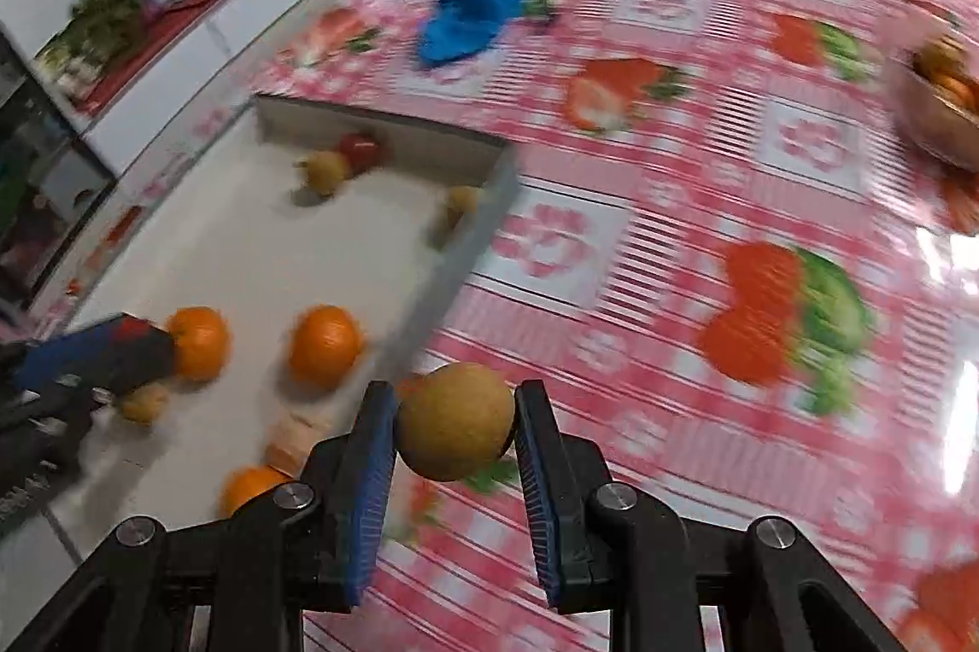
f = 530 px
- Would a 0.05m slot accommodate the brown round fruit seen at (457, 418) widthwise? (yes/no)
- yes
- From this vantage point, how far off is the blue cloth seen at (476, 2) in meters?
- 0.380m
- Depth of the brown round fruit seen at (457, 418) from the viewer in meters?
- 0.103m
